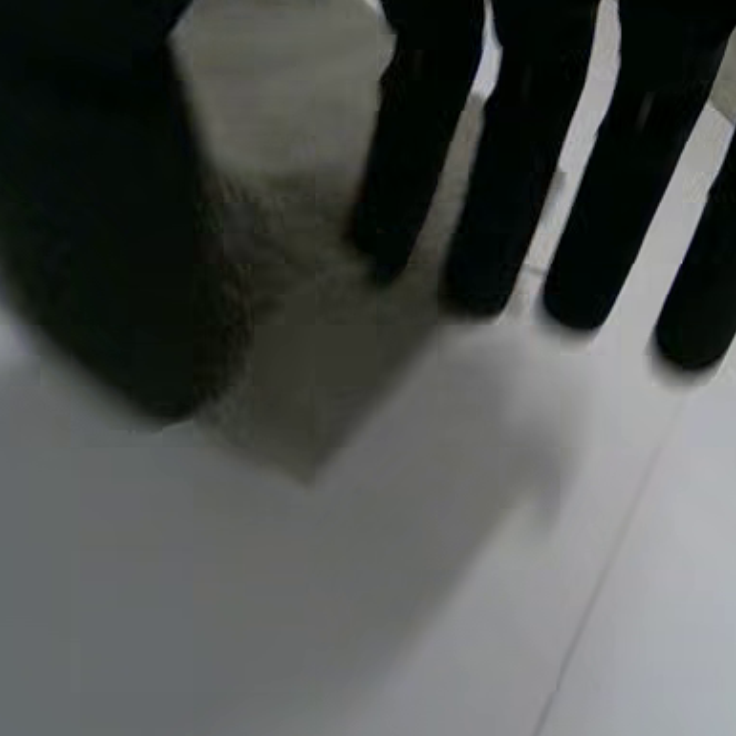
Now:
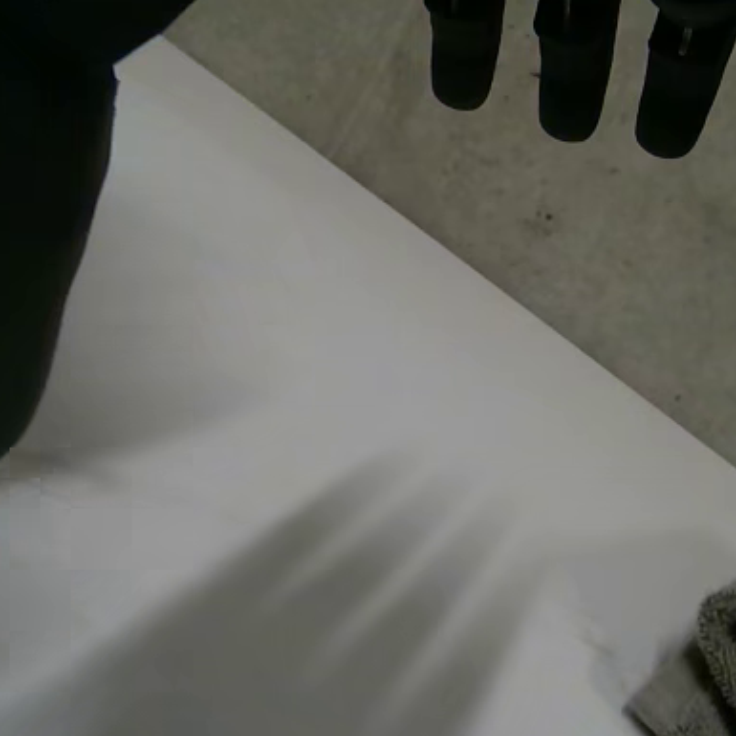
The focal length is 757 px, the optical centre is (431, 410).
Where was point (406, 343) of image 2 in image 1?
out of view
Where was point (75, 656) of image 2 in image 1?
out of view
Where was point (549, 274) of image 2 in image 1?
out of view
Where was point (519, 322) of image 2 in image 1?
out of view
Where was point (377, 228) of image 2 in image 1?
out of view
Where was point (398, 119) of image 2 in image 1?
out of view
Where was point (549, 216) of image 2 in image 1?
out of view
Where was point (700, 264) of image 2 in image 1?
out of view
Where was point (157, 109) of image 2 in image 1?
out of view
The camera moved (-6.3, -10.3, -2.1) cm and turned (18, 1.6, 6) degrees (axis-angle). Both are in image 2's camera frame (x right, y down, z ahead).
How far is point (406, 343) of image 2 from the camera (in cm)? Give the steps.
In image 1: out of view, so can't triangulate
Estimated depth ≈ 46.0 cm
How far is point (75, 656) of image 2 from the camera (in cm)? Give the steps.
In image 1: out of view, so can't triangulate
Estimated depth ≈ 18.8 cm
